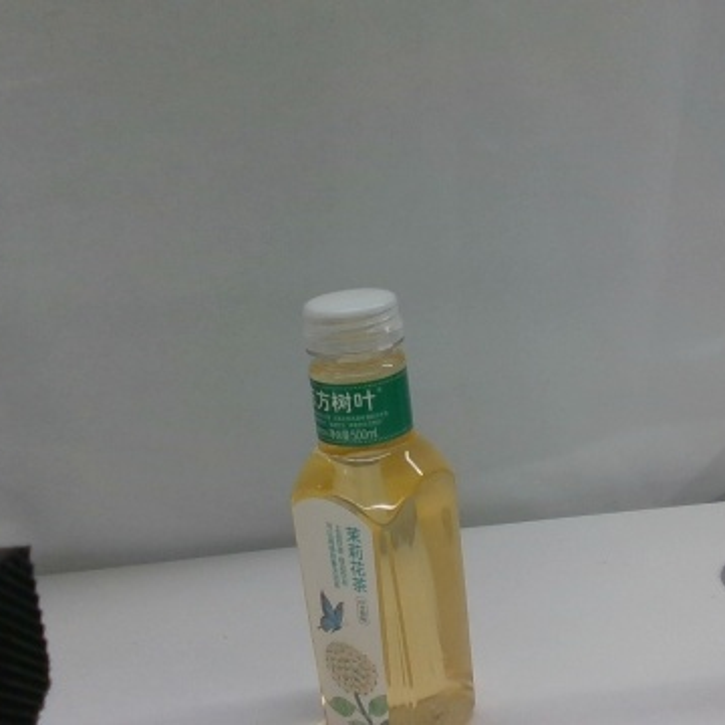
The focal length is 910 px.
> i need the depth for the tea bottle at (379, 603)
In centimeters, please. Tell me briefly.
Around 36.4 cm.
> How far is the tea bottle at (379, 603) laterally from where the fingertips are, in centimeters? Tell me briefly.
Around 0.9 cm to the left.
